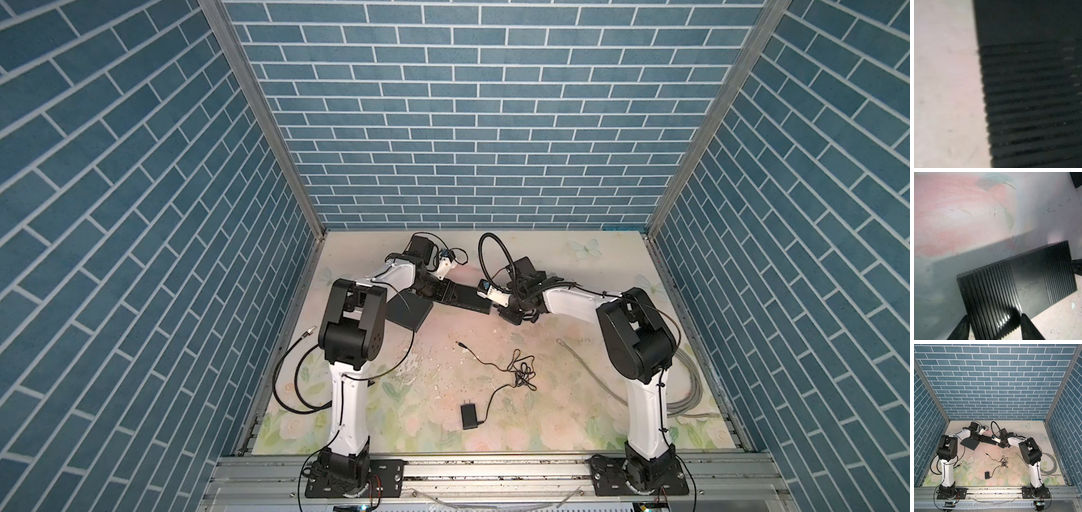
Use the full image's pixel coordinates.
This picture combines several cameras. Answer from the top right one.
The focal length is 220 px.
What's the camera's distance to the spot at 943,67? Tell me briefly. It's about 109 millimetres away.
From where this photo was taken, how far away is the spot at 1059,3? Tell me briefly. Looks like 101 millimetres.
Tell me if the spot at 998,14 is nearer to the camera than 40 millimetres. Answer yes or no. no
Could you estimate how far the spot at 976,104 is from the camera? Tell me briefly. Close to 104 millimetres.
Give me the depth of the spot at 934,24. Tell me briefly. Around 113 millimetres.
How far is the spot at 953,111 located from the spot at 934,24? Tell me briefly. Looks like 37 millimetres.
